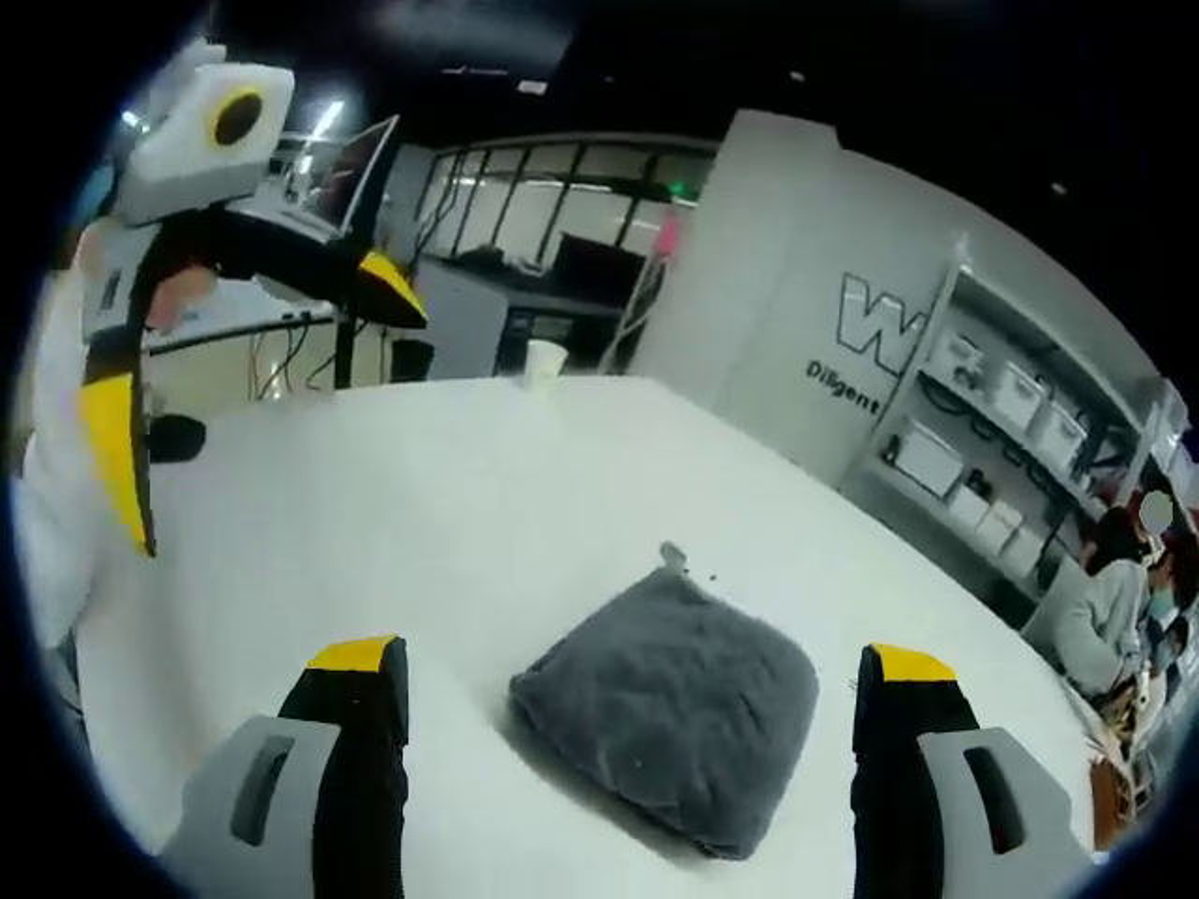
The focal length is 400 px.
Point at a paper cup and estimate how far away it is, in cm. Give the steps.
Location: (544, 364)
Edge pixels: (541, 390), (548, 341)
Apparent size = sqrt((548 - 541)^2 + (390 - 341)^2) = 49 px
Actual size ≈ 8.7 cm
Depth = focal length * actual size / apparent size = 400 * 8.7 / 49 = 71.0 cm
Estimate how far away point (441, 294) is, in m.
2.151
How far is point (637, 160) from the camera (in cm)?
302.1
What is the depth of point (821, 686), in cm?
31.3
